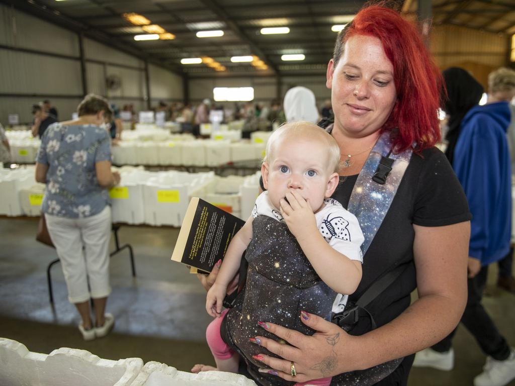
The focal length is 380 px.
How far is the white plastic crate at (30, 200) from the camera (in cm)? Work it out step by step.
Edges: (34, 184), (34, 216)
Real size ≈ 28.0 cm
Apparent size = 216 - 184 = 32 px
Depth = focal length × real size / apparent size = 380 × 28.0 / 32 = 332.5 cm
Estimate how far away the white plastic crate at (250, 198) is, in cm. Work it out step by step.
Edges: (259, 171), (244, 220)
Real size ≈ 37.4 cm
Apparent size = √((259 - 244)² + (220 - 171)²) = 51 px
Depth = focal length × real size / apparent size = 380 × 37.4 / 51 = 278.7 cm
